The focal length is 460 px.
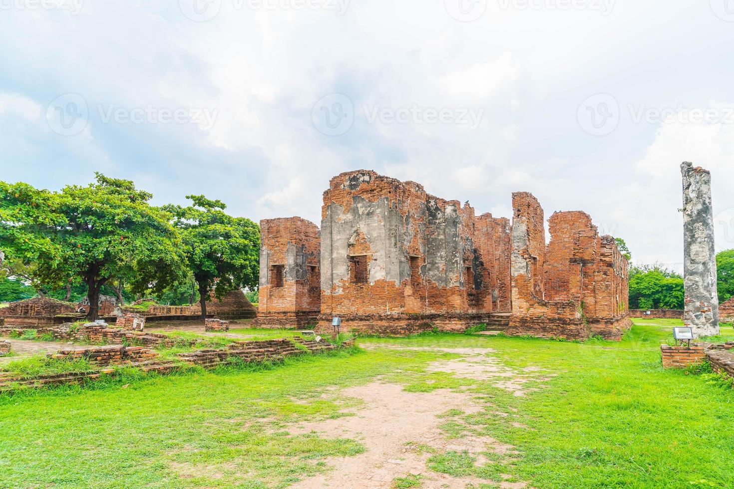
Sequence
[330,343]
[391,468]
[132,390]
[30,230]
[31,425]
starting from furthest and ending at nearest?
[30,230]
[330,343]
[132,390]
[31,425]
[391,468]

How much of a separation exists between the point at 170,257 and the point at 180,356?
1154 cm

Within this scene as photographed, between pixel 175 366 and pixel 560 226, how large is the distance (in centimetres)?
1819

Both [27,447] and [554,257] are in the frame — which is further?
[554,257]

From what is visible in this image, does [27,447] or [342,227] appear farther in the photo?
[342,227]

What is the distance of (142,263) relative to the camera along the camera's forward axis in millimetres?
20750

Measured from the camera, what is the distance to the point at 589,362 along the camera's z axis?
1159 centimetres

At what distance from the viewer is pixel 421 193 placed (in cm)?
2189

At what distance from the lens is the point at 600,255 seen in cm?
2034

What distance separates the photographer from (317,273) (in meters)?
24.7

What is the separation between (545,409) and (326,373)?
188 inches

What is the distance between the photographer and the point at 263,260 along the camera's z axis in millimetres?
24062

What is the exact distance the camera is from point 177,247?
22250 millimetres

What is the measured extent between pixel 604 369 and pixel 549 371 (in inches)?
50.0

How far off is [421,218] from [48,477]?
1875 cm

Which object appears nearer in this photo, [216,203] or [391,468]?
[391,468]

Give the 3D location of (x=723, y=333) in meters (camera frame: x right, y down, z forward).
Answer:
(13.19, 3.30, 17.08)

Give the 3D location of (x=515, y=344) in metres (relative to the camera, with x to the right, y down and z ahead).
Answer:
(5.31, 3.58, 16.58)

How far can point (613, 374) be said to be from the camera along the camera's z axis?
927 cm

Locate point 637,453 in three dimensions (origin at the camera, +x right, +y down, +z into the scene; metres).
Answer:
(2.70, 2.09, 4.62)

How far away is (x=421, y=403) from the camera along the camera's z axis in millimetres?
7258

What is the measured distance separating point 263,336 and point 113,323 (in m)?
11.6

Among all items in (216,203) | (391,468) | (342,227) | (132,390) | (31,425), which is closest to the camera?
(391,468)
